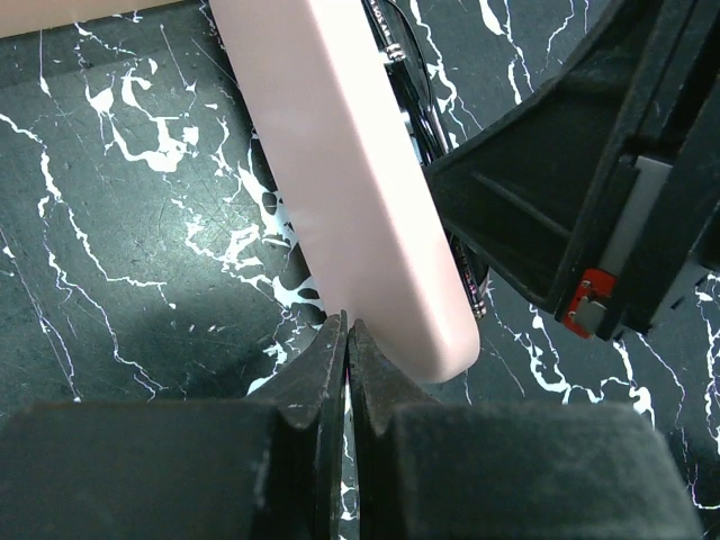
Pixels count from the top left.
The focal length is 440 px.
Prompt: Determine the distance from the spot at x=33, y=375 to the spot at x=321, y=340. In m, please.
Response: 0.115

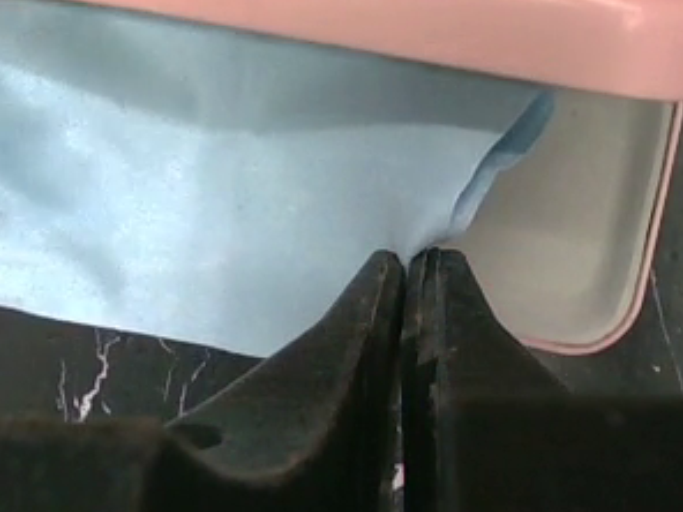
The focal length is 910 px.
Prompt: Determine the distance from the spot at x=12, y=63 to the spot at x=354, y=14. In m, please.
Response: 0.082

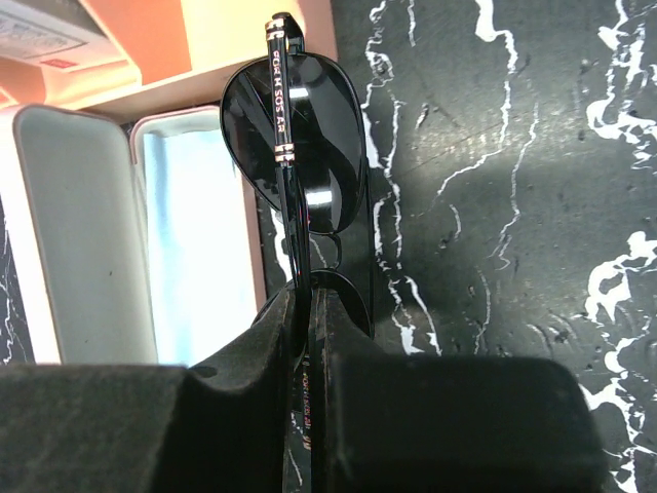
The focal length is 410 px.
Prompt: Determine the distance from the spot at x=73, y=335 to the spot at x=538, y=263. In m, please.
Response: 0.219

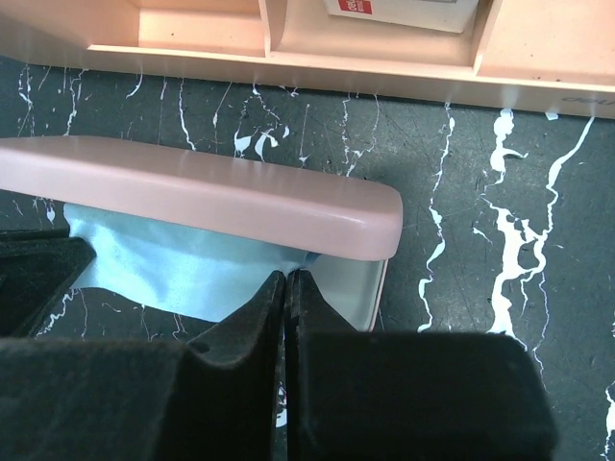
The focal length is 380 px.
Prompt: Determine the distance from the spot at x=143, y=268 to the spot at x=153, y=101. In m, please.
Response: 0.095

